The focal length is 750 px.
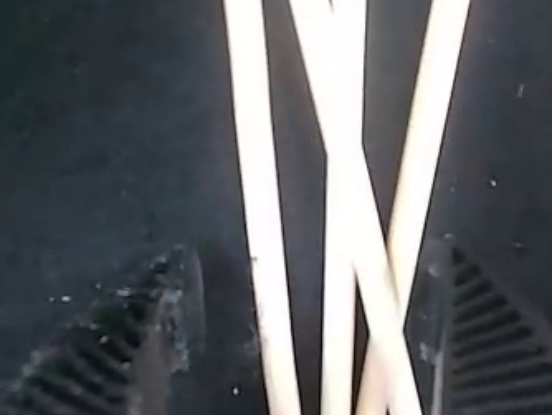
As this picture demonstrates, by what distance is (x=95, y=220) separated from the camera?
127mm

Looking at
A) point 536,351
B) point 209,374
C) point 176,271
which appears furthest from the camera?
point 209,374

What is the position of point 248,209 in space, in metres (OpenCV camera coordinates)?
(-0.005, 0.000, 0.130)

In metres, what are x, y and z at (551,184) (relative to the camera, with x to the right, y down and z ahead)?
(0.050, -0.004, 0.136)

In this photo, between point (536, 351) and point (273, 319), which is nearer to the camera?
point (536, 351)

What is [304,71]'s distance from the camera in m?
0.12

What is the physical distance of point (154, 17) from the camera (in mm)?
116

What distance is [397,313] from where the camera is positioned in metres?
0.14

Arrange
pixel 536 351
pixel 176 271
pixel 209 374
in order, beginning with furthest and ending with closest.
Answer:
pixel 209 374 → pixel 176 271 → pixel 536 351

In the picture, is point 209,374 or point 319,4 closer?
point 319,4

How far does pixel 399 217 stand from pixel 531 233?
2.6cm

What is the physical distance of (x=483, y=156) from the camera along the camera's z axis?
0.13m

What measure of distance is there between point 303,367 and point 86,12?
7.6 cm

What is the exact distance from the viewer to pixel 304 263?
0.445ft

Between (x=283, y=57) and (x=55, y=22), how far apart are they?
0.04 metres

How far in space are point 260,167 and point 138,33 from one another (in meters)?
0.03

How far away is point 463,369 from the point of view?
96 mm

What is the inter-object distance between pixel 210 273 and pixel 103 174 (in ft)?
0.09

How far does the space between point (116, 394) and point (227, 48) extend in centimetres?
5.6

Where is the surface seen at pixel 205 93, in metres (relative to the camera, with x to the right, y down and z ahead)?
(-0.012, -0.019, 0.122)

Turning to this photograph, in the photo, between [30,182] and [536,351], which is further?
[30,182]

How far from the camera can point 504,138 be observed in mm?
132

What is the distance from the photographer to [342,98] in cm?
12.2
